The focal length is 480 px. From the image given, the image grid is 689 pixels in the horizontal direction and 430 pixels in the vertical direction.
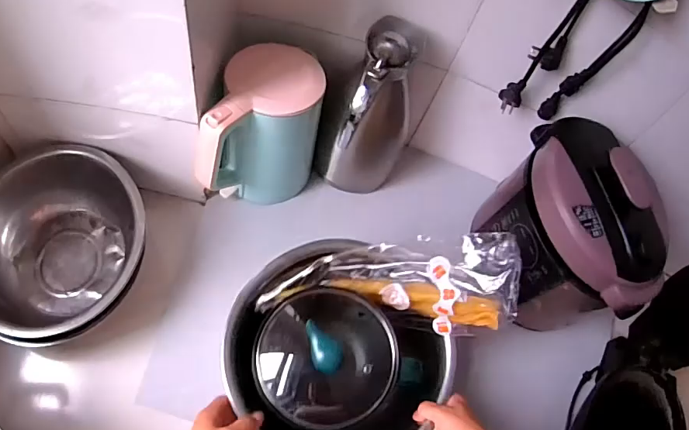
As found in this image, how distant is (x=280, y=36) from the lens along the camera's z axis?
628 millimetres

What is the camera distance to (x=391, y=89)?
63.0 cm

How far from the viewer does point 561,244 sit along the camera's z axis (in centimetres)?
54.8

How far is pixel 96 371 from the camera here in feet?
2.119

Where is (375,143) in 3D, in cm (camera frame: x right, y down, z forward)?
(4.9, -10.7, 70.9)

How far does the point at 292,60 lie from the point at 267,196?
0.234m

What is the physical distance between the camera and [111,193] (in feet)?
2.330

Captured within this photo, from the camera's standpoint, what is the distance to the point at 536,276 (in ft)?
1.956

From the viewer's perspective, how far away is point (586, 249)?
0.533 meters

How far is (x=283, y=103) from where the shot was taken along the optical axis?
1.920 ft

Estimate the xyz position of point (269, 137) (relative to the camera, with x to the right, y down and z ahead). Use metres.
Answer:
(-0.095, -0.102, 0.620)

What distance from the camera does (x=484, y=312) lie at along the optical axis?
0.559 m

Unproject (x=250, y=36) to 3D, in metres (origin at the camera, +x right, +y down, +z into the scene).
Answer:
(-0.116, -0.253, 0.625)
